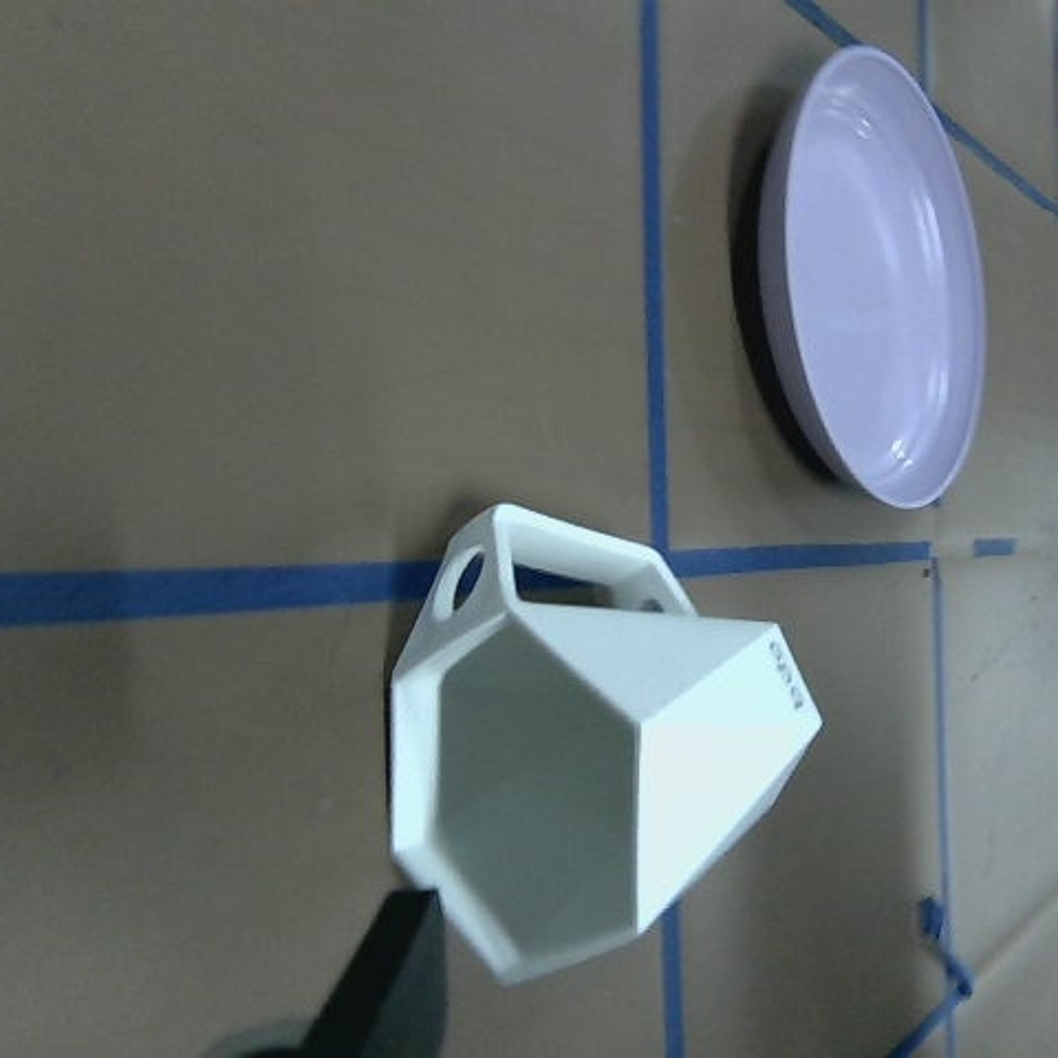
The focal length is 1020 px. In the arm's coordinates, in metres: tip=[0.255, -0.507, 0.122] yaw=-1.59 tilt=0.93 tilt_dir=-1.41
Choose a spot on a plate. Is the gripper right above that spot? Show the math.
Plate: pixel (867, 243)
Going straight down, the gripper lands at: (304, 800)
Offset right in the picture ≈ 0.286 m
Offset up in the picture ≈ 0.203 m
Picture right, in the arm's axes = (cos(yaw), sin(yaw)) = (cos(-1.59), sin(-1.59)) = (-0.019, -1.000)
Picture up, in the arm's axes = (-sin(yaw), cos(yaw)) = (1.000, -0.019)
Move = offset right · picture right + offset up · picture up = 0.286 · (-0.019, -1.000) + 0.203 · (1.000, -0.019) = (0.198, -0.290) m
Goal = tip + move = (0.255, -0.507) + (0.198, -0.290) = (0.453, -0.797) m
Length of the move = √(0.198² + (-0.290)²) = 0.351 m
Lined up (within 0.02 m)? 0.351 ≥ 0.02, so no
